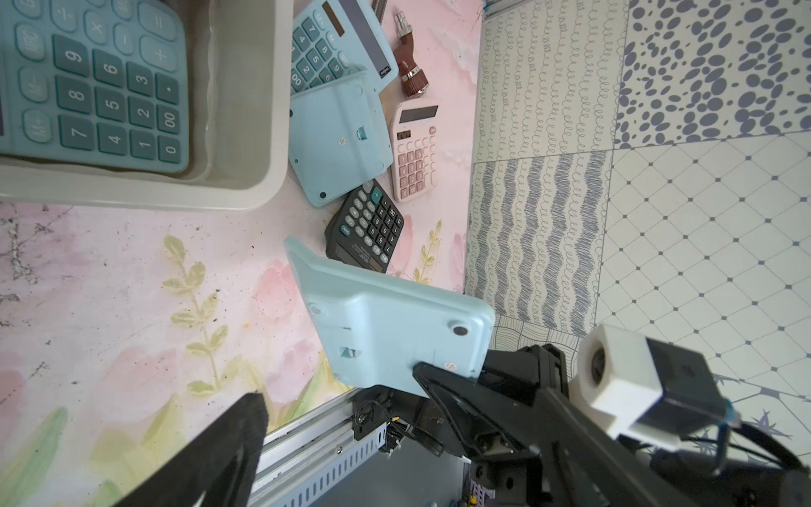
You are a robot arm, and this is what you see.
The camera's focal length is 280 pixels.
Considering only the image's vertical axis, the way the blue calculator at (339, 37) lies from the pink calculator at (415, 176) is up.
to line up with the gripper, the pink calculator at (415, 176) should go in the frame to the left.
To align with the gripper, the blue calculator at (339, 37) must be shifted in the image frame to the right.
